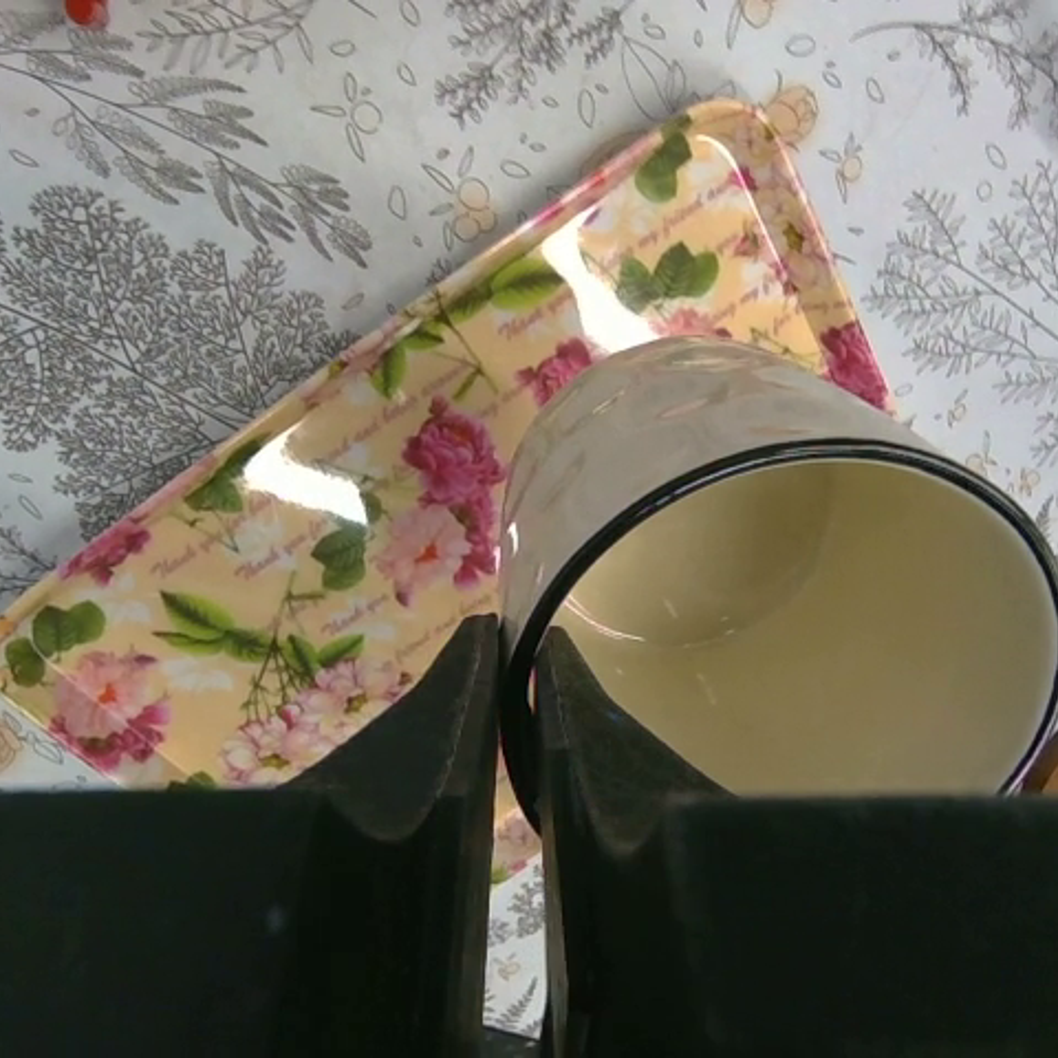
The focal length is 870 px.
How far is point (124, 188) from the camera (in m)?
0.23
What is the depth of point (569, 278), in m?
0.27
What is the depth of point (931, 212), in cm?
29.8
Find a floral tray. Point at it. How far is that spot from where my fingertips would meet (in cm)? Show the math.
Where the fingertips would meet: pixel (517, 641), depth ≈ 14.9 cm
Floral tray: pixel (270, 600), depth ≈ 29.2 cm
Ahead = object depth − fingertip depth = 29.2 − 14.9 = 14.3 cm
Right of the fingertips ≈ -8.5 cm
Down from the fingertips ≈ 0.4 cm
Distance = √(ahead² + right² + down²) = √(14.3² + (-8.5)² + 0.4²) = 16.6 cm
